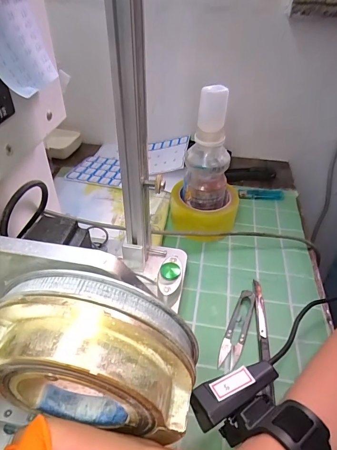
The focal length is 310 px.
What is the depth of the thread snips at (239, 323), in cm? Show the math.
Edge pixels: (251, 290), (224, 372)
True size ≈ 9.8 cm
Size in the image = √((251 − 224)² + (372 − 290)²) = 86 px
Distance from the camera = focal length × true size ÷ size in the image = 310 × 9.8 ÷ 86 = 35.3 cm
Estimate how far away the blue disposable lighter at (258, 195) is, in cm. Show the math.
Edge pixels: (238, 193), (284, 195)
True size ≈ 8.2 cm
Size in the image = √((284 − 238)² + (195 − 193)²) = 46 px
Distance from the camera = focal length × true size ÷ size in the image = 310 × 8.2 ÷ 46 = 55.3 cm
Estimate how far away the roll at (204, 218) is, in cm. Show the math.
Edge pixels: (169, 211), (237, 211)
True size ≈ 10.7 cm
Size in the image = 237 − 169 = 68 px
Distance from the camera = focal length × true size ÷ size in the image = 310 × 10.7 ÷ 68 = 48.8 cm
